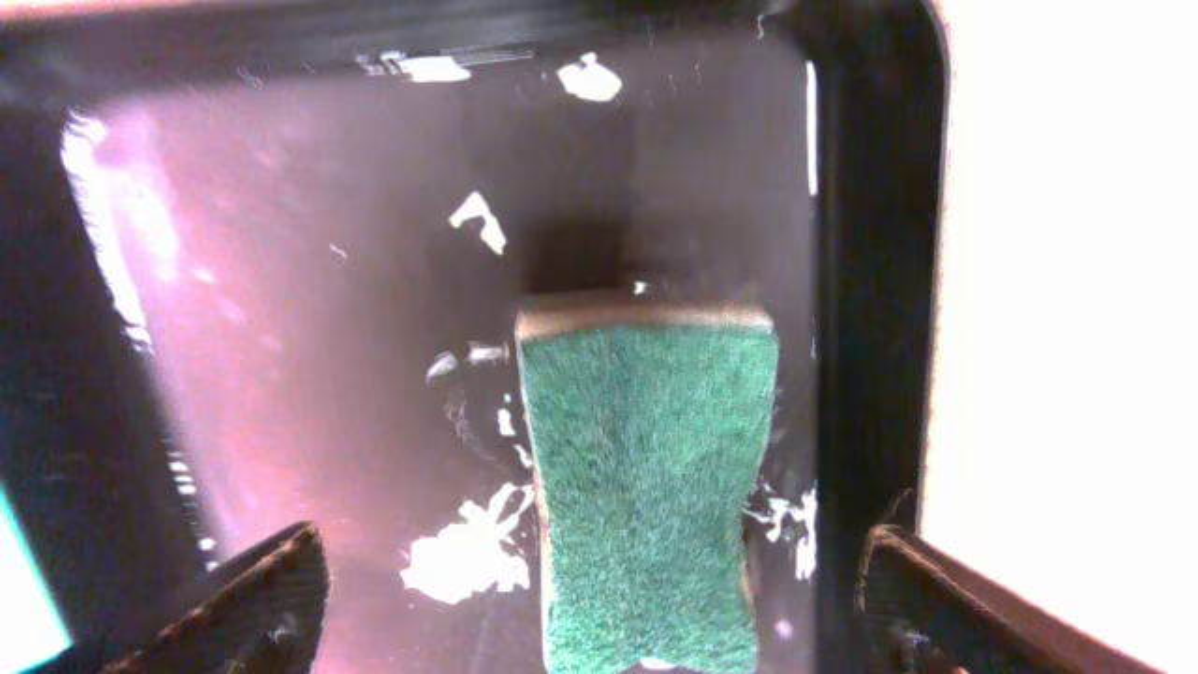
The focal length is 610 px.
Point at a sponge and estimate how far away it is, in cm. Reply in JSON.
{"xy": [646, 375], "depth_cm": 12.1}
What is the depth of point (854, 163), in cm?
13.3
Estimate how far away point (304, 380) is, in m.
0.156
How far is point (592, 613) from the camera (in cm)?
13.7
